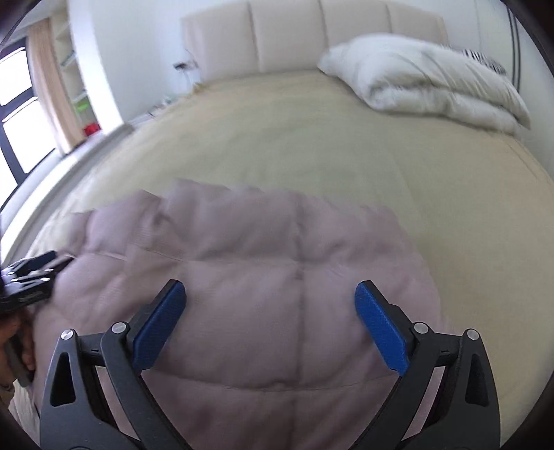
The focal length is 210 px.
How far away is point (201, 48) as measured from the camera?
1047mm

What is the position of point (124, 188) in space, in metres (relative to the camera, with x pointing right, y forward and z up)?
(-0.328, 0.396, 0.077)

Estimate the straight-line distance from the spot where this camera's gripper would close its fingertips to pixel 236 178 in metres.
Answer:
0.250

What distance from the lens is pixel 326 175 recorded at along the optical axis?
1.046ft

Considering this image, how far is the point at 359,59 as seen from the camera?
0.497 m

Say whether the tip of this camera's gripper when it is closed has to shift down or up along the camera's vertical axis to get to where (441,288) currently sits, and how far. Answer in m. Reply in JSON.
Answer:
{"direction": "down", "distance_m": 0.033}

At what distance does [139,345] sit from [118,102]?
1.935 meters

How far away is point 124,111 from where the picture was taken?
1.284 metres

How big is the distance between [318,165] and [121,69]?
1.874 metres

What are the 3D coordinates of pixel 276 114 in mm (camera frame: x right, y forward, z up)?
(16, 554, 306)

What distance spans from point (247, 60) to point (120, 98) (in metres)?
1.076

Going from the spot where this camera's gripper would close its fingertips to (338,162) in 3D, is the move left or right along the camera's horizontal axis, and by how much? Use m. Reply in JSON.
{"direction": "right", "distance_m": 0.114}

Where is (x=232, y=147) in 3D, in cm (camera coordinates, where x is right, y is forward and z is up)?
(-8.2, 43.5, 16.2)

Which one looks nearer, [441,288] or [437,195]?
[441,288]

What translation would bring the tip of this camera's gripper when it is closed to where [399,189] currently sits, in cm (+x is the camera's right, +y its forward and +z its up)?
(19.1, 14.6, 8.6)

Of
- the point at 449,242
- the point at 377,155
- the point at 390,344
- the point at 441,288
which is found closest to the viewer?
the point at 390,344

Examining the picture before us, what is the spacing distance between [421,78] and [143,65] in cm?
196.5

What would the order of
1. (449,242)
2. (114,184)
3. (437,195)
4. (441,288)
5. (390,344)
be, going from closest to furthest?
(390,344), (441,288), (449,242), (437,195), (114,184)

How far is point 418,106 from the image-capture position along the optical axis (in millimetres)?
417

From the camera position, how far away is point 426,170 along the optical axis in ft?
0.982

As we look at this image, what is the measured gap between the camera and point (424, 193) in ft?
0.858

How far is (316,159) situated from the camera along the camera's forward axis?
35.7cm

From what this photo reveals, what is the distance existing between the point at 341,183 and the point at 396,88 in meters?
0.398

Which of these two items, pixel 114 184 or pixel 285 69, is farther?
pixel 285 69

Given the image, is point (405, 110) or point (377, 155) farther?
point (405, 110)

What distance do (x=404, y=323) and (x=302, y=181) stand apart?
267 millimetres

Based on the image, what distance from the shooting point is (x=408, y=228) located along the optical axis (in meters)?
0.226
